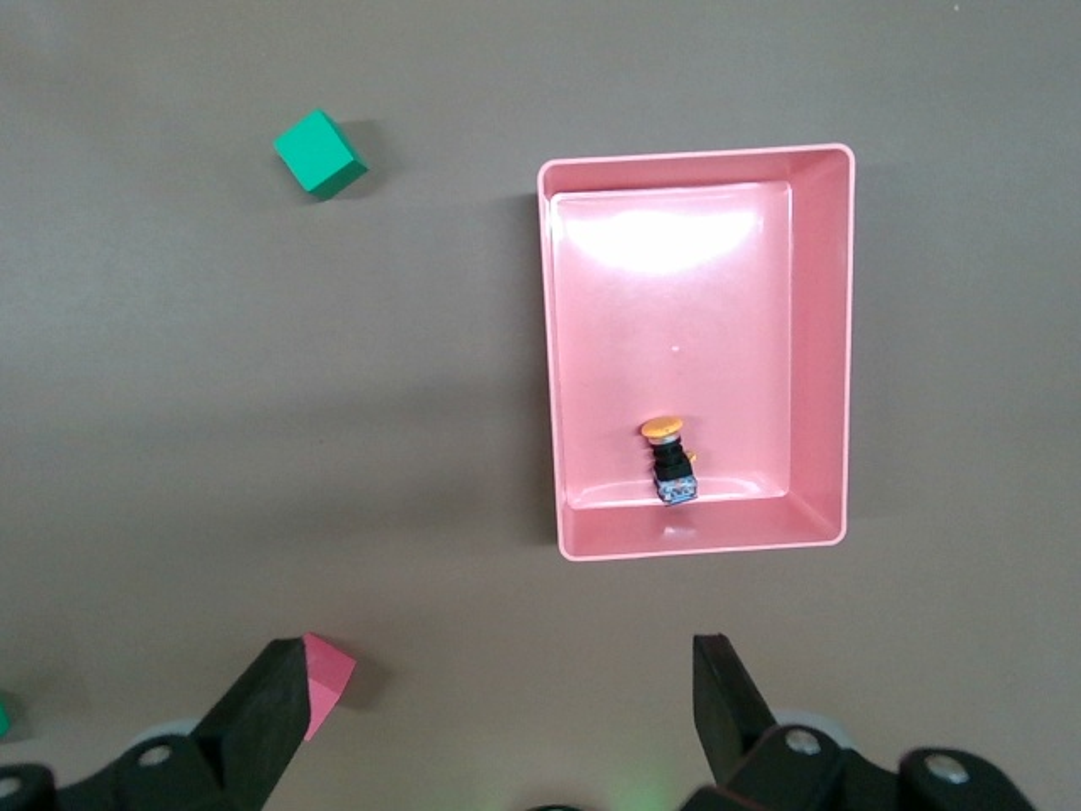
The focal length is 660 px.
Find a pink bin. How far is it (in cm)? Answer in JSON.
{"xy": [700, 266], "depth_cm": 59.3}
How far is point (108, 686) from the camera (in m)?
0.677
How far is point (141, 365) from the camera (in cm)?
61.1
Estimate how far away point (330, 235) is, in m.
0.588
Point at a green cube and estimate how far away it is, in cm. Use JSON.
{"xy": [316, 151], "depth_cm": 52.7}
